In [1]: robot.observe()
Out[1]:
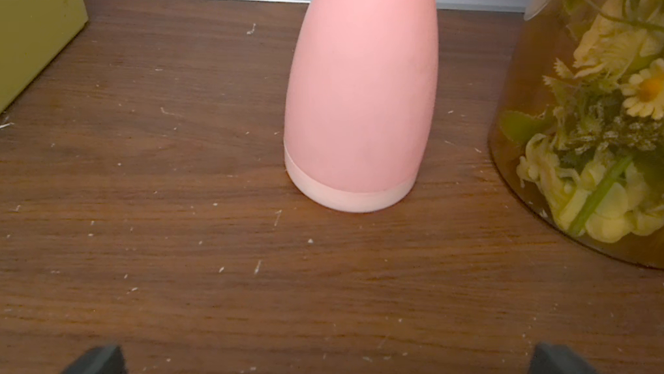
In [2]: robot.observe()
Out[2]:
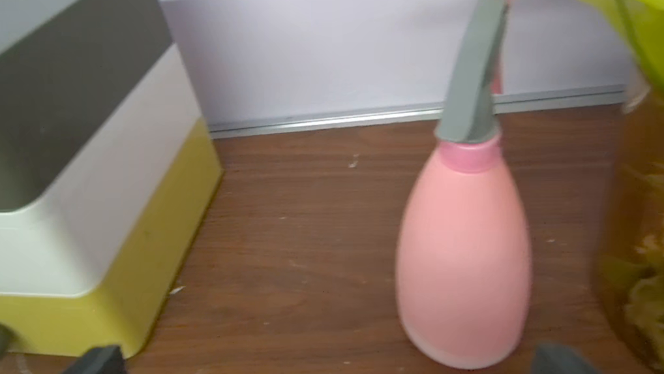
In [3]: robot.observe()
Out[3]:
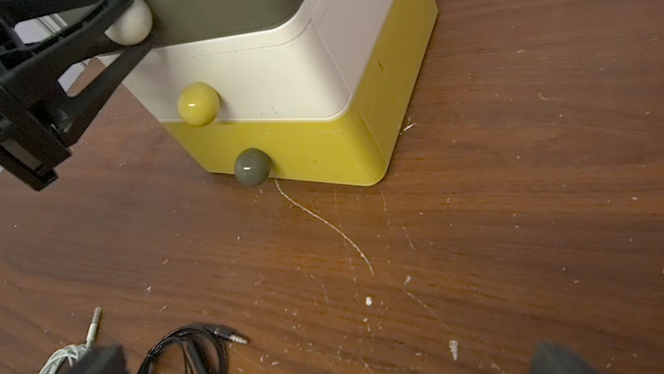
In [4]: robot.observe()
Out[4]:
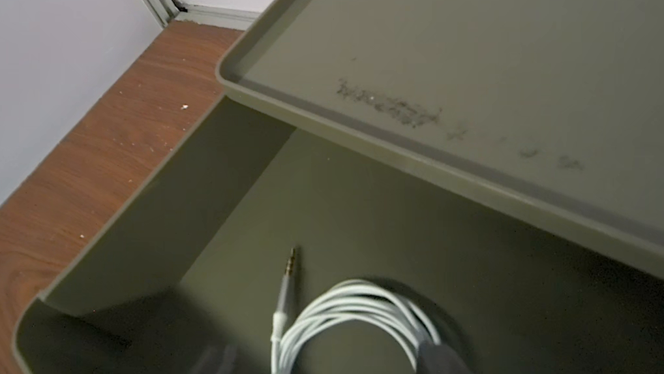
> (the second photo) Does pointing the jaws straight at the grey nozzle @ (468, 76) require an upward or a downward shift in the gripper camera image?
up
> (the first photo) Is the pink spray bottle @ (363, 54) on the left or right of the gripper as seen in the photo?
right
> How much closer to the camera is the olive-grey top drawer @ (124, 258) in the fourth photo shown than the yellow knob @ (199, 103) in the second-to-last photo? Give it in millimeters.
113
